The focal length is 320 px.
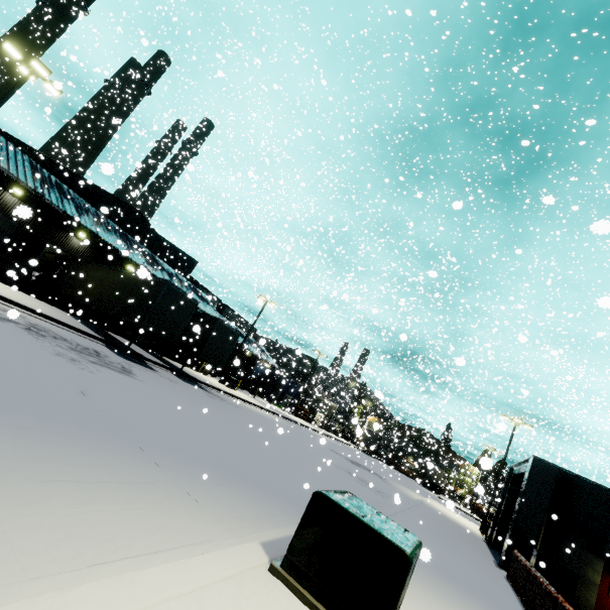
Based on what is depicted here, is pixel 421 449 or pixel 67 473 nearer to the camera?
pixel 67 473

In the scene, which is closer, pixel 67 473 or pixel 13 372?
pixel 67 473

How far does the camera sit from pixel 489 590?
8865mm

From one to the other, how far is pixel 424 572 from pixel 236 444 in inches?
255

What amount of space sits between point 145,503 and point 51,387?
419 cm

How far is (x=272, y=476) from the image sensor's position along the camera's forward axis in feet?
31.1

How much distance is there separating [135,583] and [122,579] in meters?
0.11

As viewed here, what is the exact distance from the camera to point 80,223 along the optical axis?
2157 centimetres

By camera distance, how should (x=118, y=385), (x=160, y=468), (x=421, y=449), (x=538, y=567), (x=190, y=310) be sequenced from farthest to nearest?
(x=421, y=449)
(x=190, y=310)
(x=538, y=567)
(x=118, y=385)
(x=160, y=468)

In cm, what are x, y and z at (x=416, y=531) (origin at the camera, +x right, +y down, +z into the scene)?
(400, 814, 1147)

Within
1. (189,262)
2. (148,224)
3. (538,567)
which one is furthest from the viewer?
(189,262)

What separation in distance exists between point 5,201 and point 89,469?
27.6m

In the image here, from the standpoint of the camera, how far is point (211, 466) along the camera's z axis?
7.45 meters

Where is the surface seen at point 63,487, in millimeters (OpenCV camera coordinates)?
(-2911, 2201, 3811)

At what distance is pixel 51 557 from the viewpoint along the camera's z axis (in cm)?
281

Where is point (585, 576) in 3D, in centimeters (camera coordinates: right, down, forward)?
(1098, 1066, 1261)

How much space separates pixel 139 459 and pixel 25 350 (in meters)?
5.55

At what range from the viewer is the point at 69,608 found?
2.10 metres

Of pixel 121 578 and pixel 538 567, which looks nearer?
pixel 121 578

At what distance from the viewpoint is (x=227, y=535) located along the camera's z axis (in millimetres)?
4764

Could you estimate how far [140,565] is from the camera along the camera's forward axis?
316 centimetres

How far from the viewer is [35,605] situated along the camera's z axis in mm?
2009

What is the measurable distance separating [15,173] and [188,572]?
24461 millimetres
